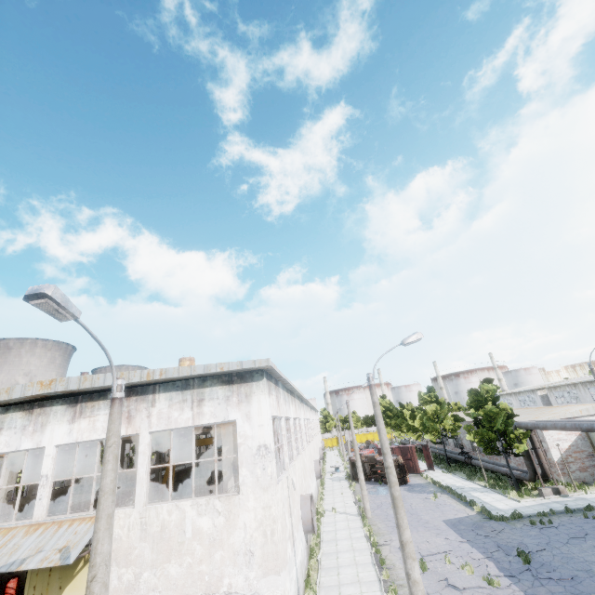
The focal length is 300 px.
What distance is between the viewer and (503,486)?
26188 millimetres

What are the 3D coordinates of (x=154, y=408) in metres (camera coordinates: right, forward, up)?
(-6.09, 12.69, -4.74)

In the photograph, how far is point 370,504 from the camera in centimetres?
2728

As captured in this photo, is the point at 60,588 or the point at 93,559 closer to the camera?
the point at 93,559

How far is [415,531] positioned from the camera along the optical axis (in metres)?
19.9

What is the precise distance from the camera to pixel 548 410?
31125mm

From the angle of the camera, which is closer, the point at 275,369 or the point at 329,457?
the point at 275,369

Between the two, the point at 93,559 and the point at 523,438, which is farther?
the point at 523,438

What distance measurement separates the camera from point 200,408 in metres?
12.5

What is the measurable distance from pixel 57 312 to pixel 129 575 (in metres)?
11.0

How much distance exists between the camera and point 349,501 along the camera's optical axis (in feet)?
95.2

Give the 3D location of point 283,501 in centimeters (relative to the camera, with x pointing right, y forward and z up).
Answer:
(-61, 1265, -868)

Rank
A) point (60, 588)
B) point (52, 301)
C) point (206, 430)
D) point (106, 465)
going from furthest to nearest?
point (206, 430)
point (60, 588)
point (106, 465)
point (52, 301)

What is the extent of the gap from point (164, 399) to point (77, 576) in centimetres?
641

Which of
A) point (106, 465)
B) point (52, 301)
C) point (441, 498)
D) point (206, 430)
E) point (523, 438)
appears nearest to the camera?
point (52, 301)

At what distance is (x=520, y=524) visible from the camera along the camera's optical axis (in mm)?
18688

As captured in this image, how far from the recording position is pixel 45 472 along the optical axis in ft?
39.8

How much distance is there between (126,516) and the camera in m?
11.3

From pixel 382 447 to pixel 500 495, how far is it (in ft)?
73.7

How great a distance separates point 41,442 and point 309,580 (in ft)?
47.2

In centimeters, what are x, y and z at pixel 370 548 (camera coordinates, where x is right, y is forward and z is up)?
(441, 1798, -1515)

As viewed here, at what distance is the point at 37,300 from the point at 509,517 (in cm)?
2754

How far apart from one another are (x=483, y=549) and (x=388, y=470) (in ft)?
38.8
